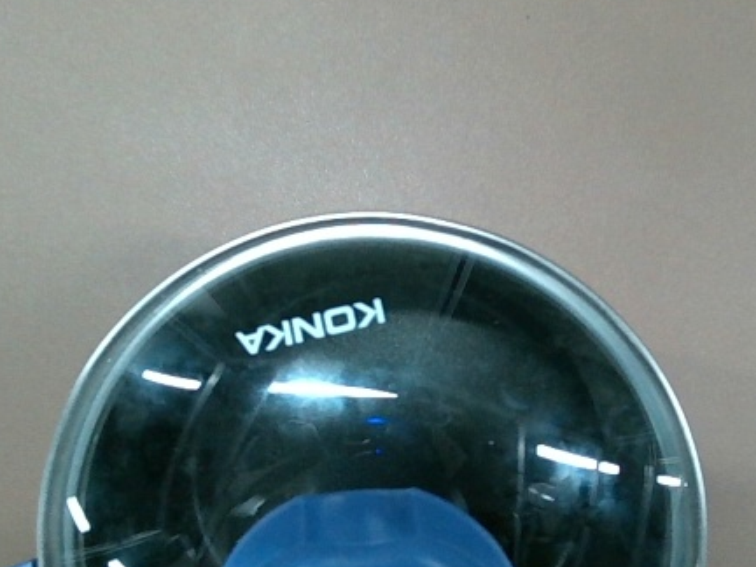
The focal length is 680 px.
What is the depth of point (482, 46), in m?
0.249
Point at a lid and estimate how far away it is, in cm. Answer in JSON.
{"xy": [352, 352], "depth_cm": 17.9}
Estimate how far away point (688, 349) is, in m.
0.260
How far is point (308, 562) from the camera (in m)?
0.128
